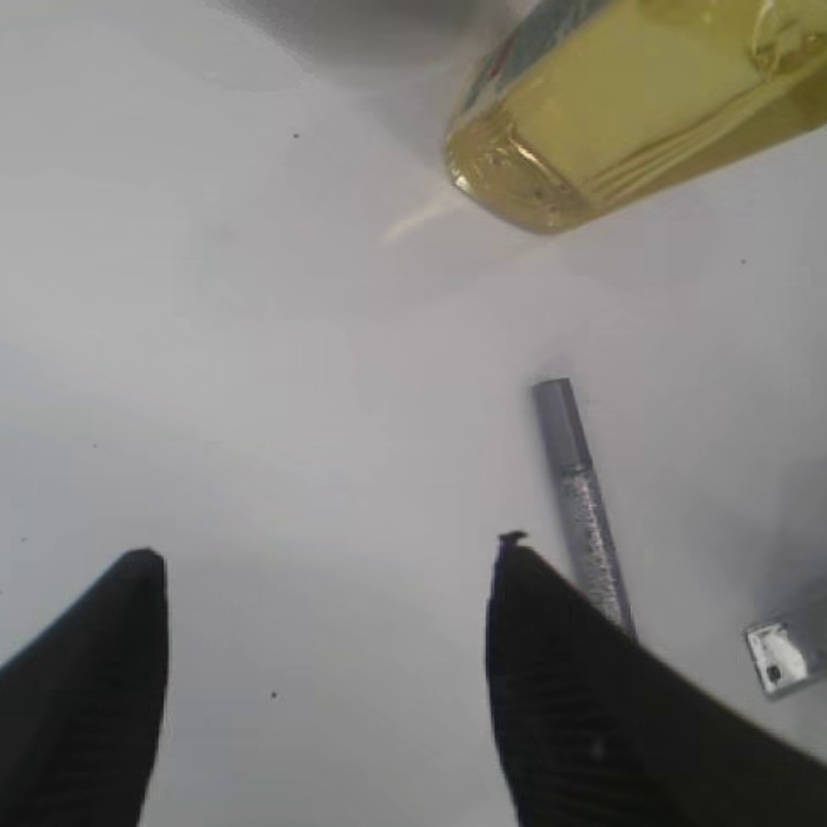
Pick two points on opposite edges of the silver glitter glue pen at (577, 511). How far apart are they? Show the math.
Real span: about 1.6 cm
Endpoints: (558, 517), (603, 505)
Span in the image = sqrt((603 - 558)^2 + (517 - 505)^2) = 47 px
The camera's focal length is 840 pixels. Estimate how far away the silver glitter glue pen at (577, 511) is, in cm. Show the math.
Depth = focal length * real span / span in the image = 840 * 1.6 / 47 = 28.6 cm
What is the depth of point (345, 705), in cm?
27.7
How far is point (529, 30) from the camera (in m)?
0.25
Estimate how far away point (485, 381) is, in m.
0.29
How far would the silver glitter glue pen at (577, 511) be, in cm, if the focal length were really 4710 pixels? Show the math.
Depth = focal length * real span / span in the image = 4710 * 1.6 / 47 = 160.3 cm
